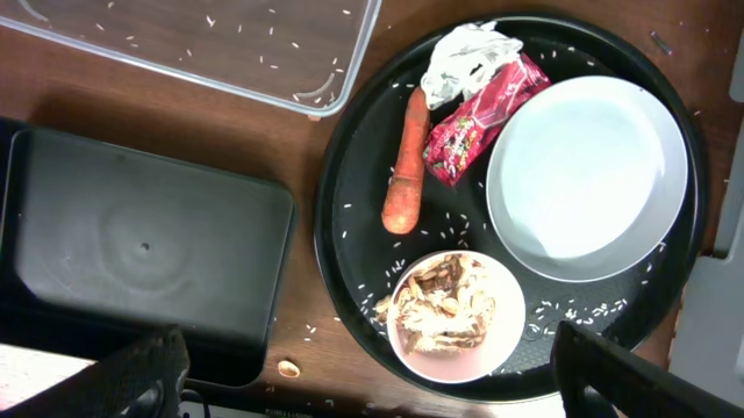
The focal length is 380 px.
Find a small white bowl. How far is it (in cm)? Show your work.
Position in the image: (460, 367)
Opposite edges: (387, 316), (524, 316)
Size in the image = 524 - 387 = 137 px
Physical size ≈ 12.1 cm
Depth = focal length * physical size / size in the image = 380 * 12.1 / 137 = 33.6 cm
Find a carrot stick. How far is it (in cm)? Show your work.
Position in the image: (401, 207)
Opposite edges: (396, 233), (424, 96)
Size in the image = sqrt((424 - 396)^2 + (233 - 96)^2) = 140 px
Physical size ≈ 12.1 cm
Depth = focal length * physical size / size in the image = 380 * 12.1 / 140 = 32.8 cm
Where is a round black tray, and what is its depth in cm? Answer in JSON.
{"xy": [572, 48], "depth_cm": 33.8}
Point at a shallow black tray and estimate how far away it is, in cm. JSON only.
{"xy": [148, 236], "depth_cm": 34.7}
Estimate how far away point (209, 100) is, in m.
0.334
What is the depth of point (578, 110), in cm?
34.8
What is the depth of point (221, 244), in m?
0.352
